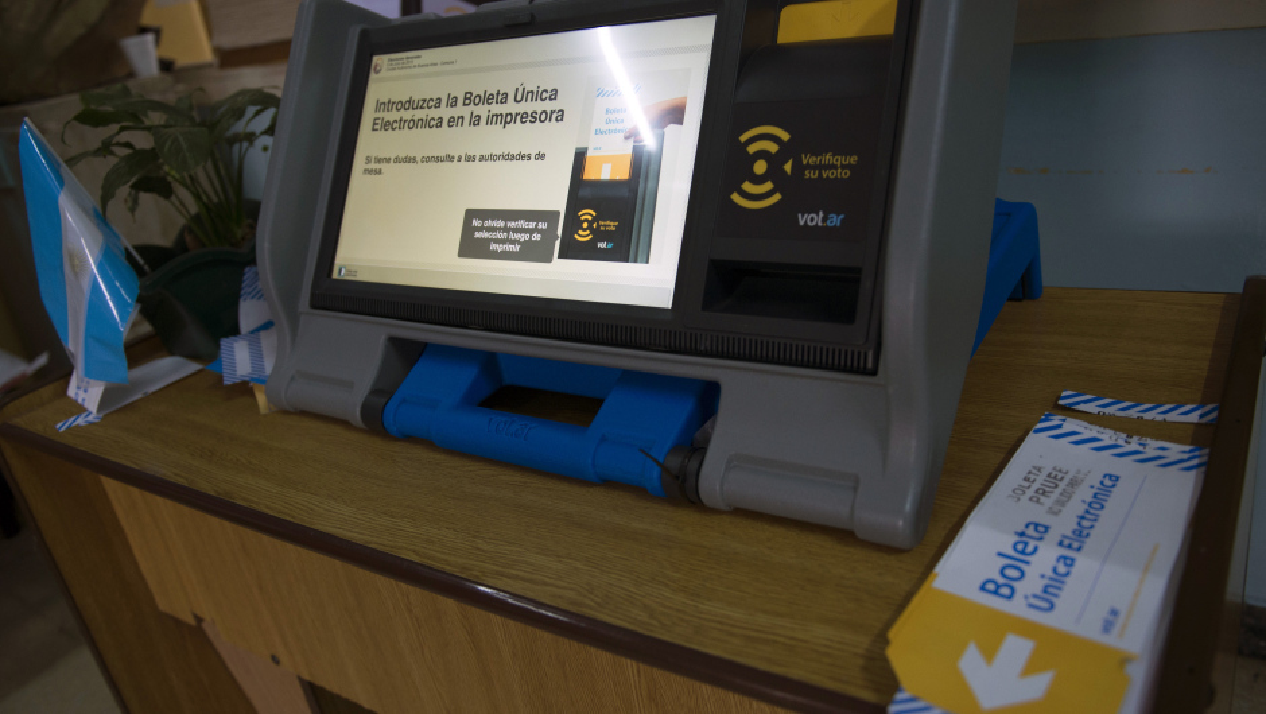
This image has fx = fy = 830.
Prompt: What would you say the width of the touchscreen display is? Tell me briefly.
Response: Something like 0.304m.

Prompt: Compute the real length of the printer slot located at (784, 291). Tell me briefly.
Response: About 0.110m.

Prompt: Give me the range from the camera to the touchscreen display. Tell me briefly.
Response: Maybe 0.688m.

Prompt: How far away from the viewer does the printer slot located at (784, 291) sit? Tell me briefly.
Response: It's roughly 0.606m from the lens.

